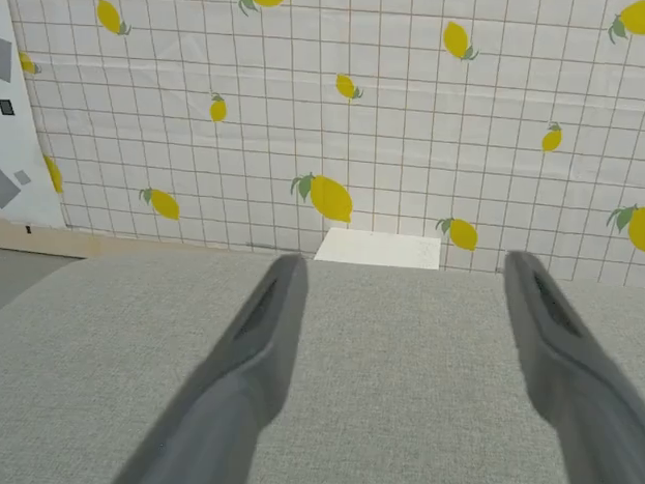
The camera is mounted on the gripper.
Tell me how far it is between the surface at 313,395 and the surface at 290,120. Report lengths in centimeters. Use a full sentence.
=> The distance of the surface at 313,395 from the surface at 290,120 is about 67.5 centimeters.
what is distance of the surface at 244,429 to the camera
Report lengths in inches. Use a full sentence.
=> From the lens, the surface at 244,429 is about 3.0 inches away.
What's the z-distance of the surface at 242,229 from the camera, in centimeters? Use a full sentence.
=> The estimated depth of the surface at 242,229 from the camera is 103.6 centimeters.
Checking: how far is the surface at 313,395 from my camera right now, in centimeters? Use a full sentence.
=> The estimated depth of the surface at 313,395 from the camera is 30.1 centimeters.
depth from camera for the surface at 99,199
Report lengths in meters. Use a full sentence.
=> From the lens, the surface at 99,199 is about 1.082 meters away.
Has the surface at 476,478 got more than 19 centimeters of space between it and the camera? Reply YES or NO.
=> YES
